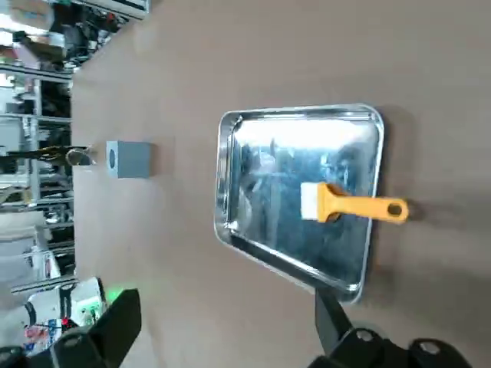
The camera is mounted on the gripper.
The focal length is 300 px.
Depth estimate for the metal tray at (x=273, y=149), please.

40.4 centimeters

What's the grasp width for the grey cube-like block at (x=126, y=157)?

11.2 centimeters

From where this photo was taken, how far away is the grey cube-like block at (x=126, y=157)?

71.8 centimeters

